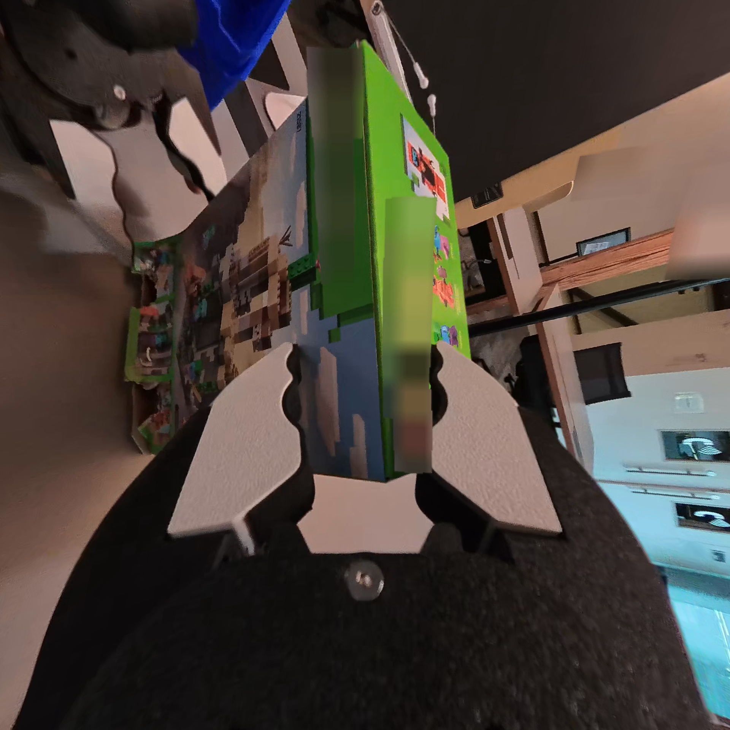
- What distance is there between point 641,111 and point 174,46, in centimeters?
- 47.0 centimeters.
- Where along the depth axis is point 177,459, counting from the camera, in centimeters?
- 7.4 centimeters.
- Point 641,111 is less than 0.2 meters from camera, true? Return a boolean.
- False
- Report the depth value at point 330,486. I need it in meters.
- 0.418 meters.
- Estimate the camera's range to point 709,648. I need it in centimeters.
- 385.3 centimeters.
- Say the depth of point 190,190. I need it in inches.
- 13.1 inches.
